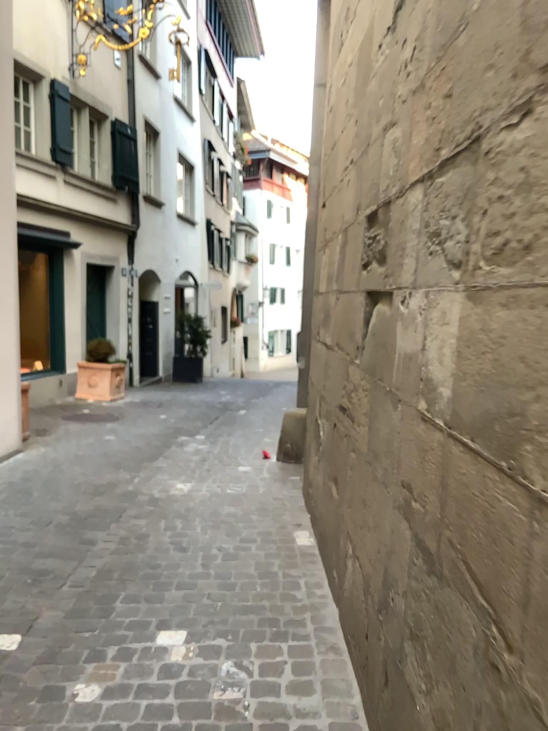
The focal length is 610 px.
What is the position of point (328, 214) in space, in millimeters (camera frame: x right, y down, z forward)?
(333, -861, 3689)

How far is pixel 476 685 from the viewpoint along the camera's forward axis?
1066mm

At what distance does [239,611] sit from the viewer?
2566 mm

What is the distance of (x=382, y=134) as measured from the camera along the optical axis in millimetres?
2244

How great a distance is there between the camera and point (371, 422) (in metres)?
2.12

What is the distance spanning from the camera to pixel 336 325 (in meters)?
3.19

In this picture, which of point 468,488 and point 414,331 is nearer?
point 468,488

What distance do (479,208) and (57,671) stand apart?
2.07 meters

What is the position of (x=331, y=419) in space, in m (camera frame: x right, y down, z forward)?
(0.30, 0.32, 3.15)

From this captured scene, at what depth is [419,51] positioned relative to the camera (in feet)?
5.85

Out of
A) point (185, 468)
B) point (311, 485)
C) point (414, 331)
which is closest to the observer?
point (414, 331)

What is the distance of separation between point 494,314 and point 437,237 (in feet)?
1.71

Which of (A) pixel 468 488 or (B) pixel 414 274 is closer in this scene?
(A) pixel 468 488

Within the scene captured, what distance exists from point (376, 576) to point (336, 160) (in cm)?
239

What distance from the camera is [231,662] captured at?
219 cm

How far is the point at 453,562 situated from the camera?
1.22 metres

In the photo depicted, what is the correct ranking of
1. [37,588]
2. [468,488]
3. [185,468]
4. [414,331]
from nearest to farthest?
[468,488] < [414,331] < [37,588] < [185,468]

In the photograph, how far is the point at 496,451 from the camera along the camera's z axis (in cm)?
100

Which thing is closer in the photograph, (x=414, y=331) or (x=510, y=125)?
(x=510, y=125)

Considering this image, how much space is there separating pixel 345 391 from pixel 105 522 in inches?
70.6

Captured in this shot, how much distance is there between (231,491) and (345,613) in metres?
2.14

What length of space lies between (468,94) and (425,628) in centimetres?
118

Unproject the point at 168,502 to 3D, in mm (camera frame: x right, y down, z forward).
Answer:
(-687, 955, 4039)
